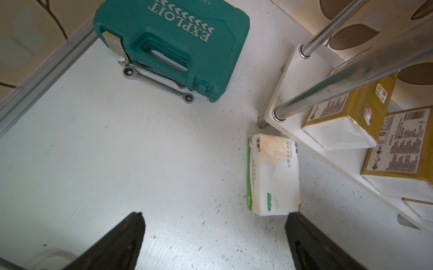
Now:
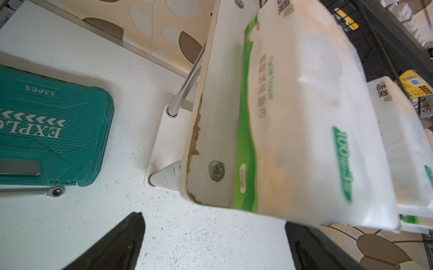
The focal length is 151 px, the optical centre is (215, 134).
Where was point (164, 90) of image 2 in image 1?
[286, 39]
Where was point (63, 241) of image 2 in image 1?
[183, 144]
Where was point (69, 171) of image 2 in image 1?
[210, 73]
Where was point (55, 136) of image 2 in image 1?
[205, 40]
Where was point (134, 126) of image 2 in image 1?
[254, 64]
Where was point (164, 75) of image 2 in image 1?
[288, 25]
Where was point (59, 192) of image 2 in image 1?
[189, 99]
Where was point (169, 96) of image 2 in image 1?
[290, 45]
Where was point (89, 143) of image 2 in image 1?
[228, 55]
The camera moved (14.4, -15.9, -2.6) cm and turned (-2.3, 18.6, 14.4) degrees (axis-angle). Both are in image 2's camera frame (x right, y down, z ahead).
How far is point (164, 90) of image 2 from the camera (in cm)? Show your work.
Match in image 1: (286, 39)
Lens distortion: small, but non-square pixels can throw off triangulation
Depth by eye ≈ 46.0 cm
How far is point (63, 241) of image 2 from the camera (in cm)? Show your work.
Match in image 1: (183, 144)
Lens distortion: small, but non-square pixels can throw off triangulation
Depth by eye ≈ 28.8 cm
